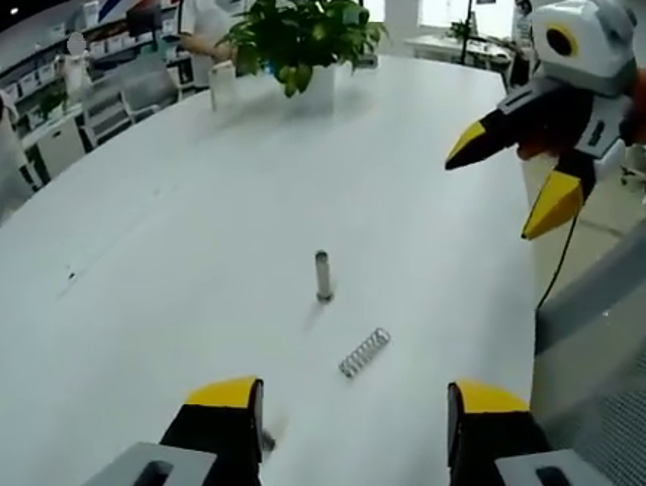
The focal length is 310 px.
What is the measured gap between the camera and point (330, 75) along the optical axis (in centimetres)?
69.6

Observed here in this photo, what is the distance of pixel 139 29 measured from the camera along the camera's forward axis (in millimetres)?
2674

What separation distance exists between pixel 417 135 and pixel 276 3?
48.7 centimetres

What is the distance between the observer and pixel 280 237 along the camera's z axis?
1.265 ft

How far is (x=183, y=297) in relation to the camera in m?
0.323

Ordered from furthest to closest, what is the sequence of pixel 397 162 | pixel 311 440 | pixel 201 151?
1. pixel 201 151
2. pixel 397 162
3. pixel 311 440

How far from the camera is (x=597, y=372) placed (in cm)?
17.3

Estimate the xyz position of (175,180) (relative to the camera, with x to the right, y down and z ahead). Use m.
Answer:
(-0.283, -0.117, 0.534)

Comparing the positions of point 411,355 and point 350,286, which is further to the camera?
point 350,286

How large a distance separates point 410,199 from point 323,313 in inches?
8.83

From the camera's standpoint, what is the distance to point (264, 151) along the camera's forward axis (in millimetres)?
586

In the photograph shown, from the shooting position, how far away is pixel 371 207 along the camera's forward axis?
0.417 m

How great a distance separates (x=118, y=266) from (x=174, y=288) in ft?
0.400

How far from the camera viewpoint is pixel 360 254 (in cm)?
35.2

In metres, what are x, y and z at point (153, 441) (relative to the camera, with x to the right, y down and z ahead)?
(-0.154, 0.170, 0.199)

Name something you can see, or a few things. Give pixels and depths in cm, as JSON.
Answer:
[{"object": "loose spring", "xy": [365, 351], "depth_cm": 25.6}, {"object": "bare metal pin", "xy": [323, 273], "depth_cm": 28.2}]

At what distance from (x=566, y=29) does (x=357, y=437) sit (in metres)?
0.332

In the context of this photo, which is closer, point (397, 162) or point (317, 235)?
point (317, 235)
